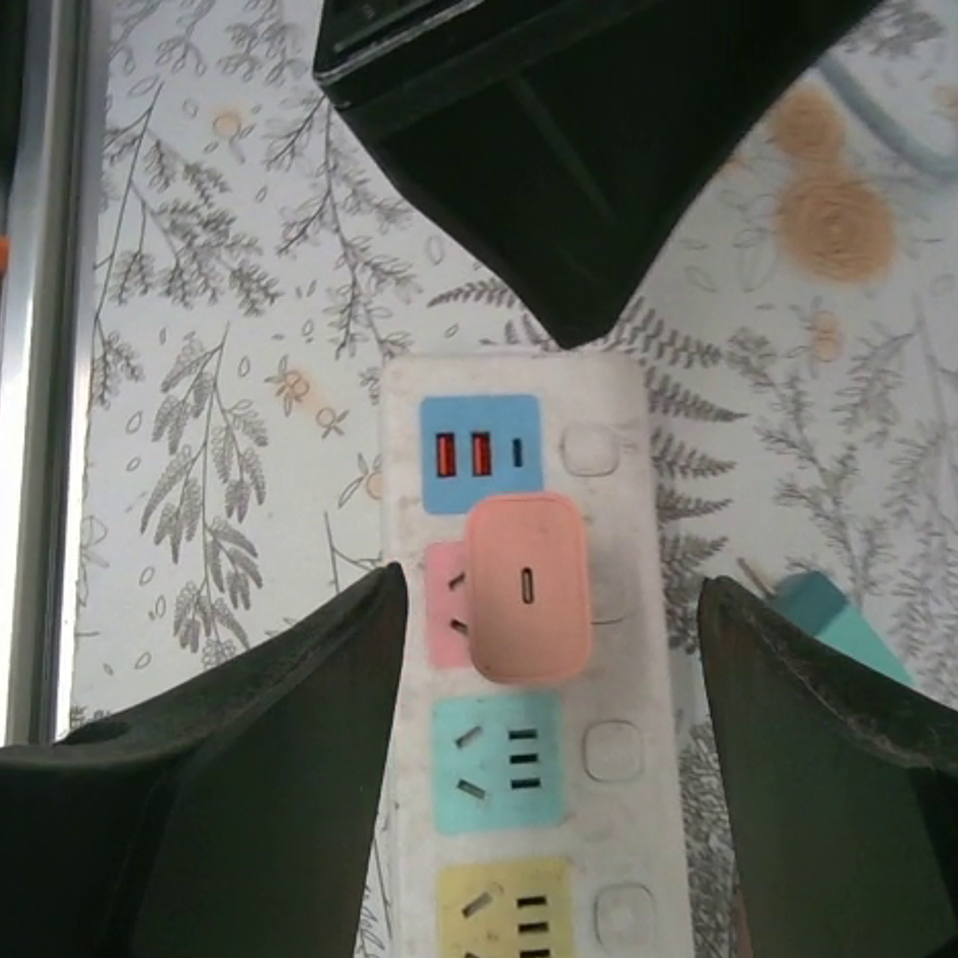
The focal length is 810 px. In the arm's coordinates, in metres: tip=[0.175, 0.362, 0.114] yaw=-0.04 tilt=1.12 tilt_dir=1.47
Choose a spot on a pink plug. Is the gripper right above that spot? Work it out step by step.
Pink plug: at (527, 547)
Going straight down, the gripper lands at: (535, 607)
Offset right in the picture ≈ -0.002 m
Offset up in the picture ≈ 0.014 m
Picture right, in the arm's axes = (cos(yaw), sin(yaw)) = (cos(-0.04), sin(-0.04)) = (0.999, -0.040)
Picture up, in the arm's axes = (-sin(yaw), cos(yaw)) = (0.040, 0.999)
Move = offset right × picture right + offset up × picture up = -0.002 × (0.999, -0.040) + 0.014 × (0.040, 0.999) = (-0.001, 0.014) m
Target = tip + move = (0.175, 0.362) + (-0.001, 0.014) = (0.174, 0.376) m
Distance to move = √((-0.001)² + 0.014²) = 0.014 m
Lined up (within 0.02 m)? 0.014 < 0.02, so yes
